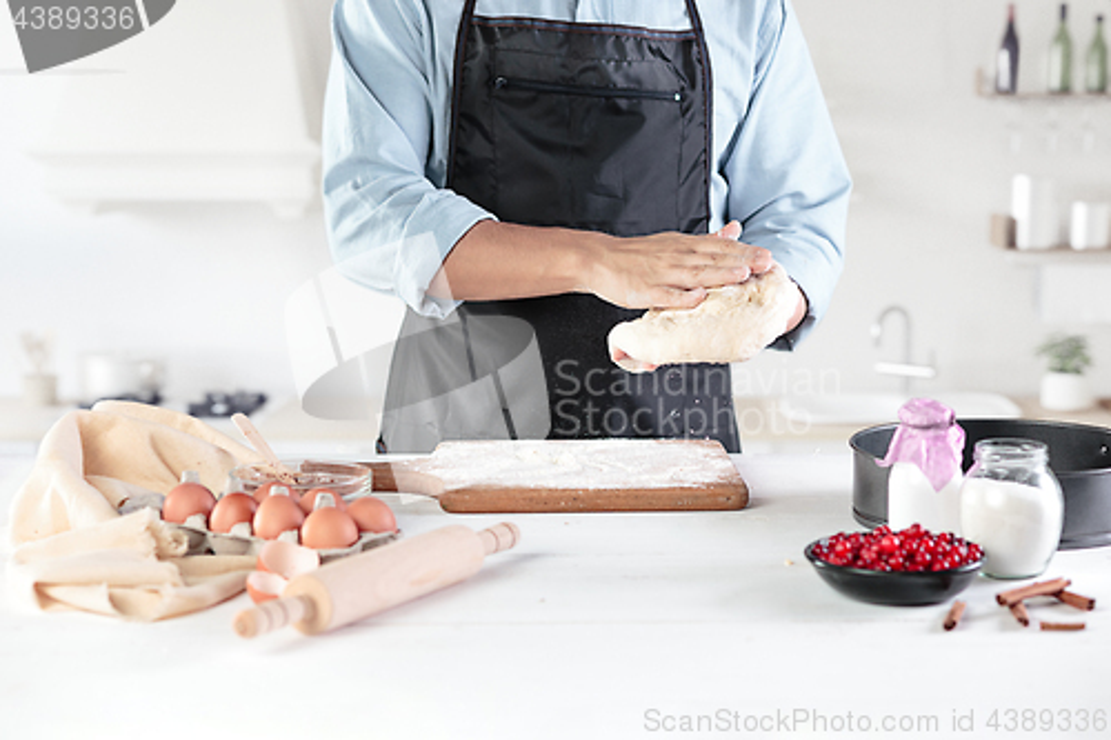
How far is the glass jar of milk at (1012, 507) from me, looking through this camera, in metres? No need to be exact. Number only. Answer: 1.4
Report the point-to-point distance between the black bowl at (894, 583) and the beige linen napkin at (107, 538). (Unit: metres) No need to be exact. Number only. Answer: 0.7
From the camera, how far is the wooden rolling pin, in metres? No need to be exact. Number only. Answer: 1.4
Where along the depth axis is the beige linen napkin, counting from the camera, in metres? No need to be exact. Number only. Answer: 1.4
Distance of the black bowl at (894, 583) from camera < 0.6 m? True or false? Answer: false
